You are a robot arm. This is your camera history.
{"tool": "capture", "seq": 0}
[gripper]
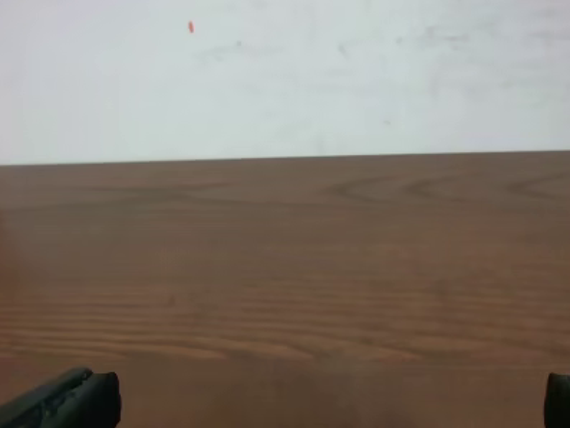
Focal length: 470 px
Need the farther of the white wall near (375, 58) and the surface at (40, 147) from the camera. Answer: The surface at (40, 147)
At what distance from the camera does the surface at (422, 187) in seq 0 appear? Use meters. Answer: Around 0.511 meters
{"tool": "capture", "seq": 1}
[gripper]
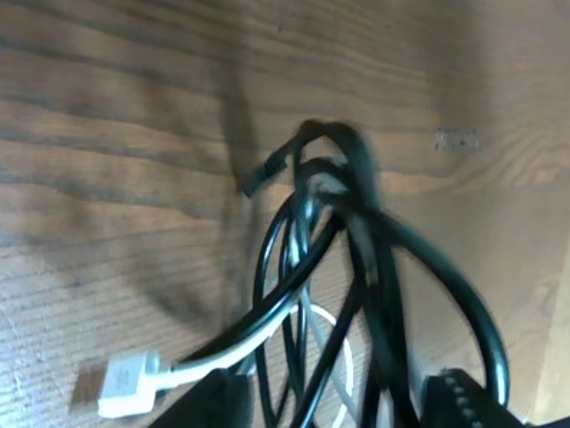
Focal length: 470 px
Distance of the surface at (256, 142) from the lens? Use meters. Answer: Around 0.223 meters
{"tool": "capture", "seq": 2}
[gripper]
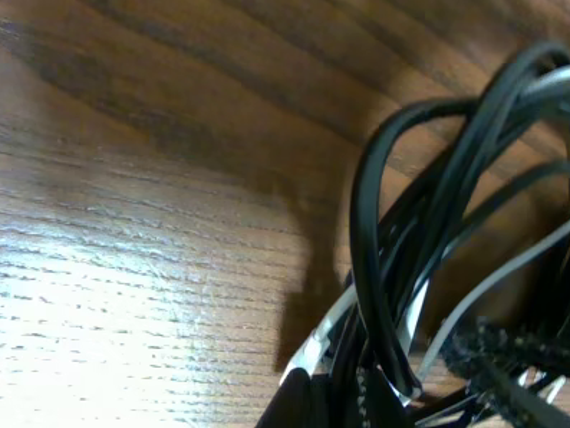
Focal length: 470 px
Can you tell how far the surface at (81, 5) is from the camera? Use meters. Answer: Around 0.098 meters
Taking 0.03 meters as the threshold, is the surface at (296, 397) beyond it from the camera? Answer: Yep
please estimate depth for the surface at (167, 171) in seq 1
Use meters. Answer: Around 0.194 meters
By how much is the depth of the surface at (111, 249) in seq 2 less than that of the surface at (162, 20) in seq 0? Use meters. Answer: 0.451 meters
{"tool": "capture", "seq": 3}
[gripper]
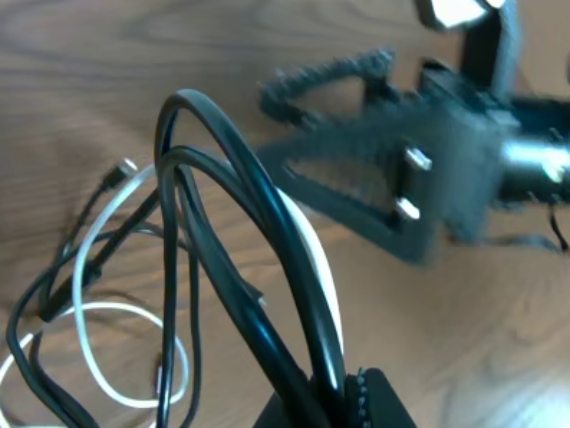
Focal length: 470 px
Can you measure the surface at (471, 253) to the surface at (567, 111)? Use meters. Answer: Around 0.368 meters
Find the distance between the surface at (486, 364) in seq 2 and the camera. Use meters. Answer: Around 0.149 meters
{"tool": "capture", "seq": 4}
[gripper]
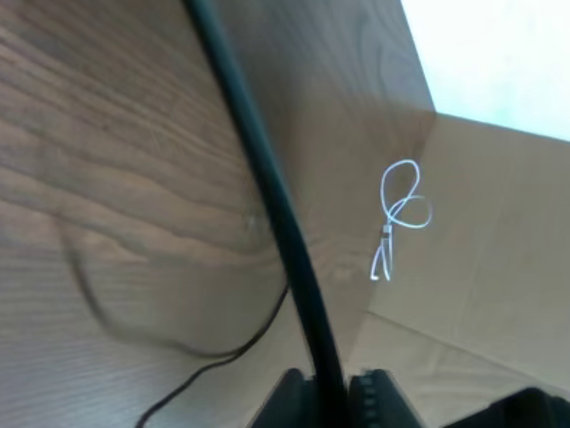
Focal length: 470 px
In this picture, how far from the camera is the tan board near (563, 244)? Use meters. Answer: Around 0.751 meters
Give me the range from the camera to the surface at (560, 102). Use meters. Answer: Around 0.656 meters
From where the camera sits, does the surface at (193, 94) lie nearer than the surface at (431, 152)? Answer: Yep
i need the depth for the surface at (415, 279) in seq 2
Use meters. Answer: Around 0.124 meters
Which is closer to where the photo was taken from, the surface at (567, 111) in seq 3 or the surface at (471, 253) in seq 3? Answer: The surface at (567, 111) in seq 3
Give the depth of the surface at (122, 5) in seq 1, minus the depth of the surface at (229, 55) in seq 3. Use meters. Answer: -0.307 meters
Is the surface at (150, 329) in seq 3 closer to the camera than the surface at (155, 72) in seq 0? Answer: Yep
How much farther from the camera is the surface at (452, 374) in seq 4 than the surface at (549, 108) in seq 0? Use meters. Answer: 0.253 meters
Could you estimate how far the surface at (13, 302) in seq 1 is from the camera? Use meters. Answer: Around 0.163 meters
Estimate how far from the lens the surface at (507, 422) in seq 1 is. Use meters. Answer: Around 0.066 meters
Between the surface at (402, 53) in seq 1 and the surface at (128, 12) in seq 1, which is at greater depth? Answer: The surface at (402, 53) in seq 1
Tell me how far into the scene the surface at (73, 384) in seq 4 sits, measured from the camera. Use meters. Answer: Around 0.291 meters
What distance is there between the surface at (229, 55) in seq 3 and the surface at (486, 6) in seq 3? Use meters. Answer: Around 0.332 meters
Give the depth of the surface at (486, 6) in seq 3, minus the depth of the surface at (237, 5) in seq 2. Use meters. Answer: 0.076 meters
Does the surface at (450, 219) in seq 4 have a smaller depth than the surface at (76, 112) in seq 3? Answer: Nope
